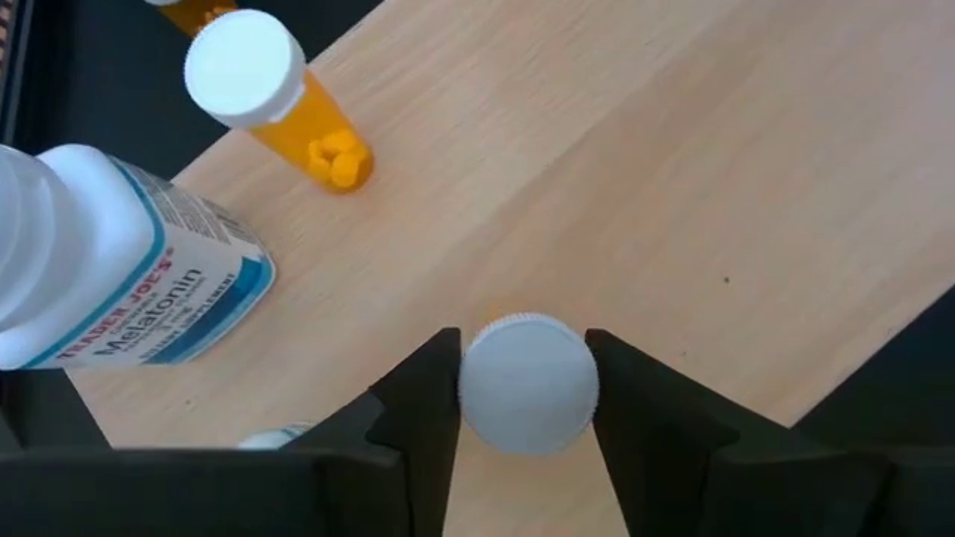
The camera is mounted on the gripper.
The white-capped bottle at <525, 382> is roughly 0.026 metres across.
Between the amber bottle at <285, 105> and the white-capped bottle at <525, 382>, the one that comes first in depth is the white-capped bottle.
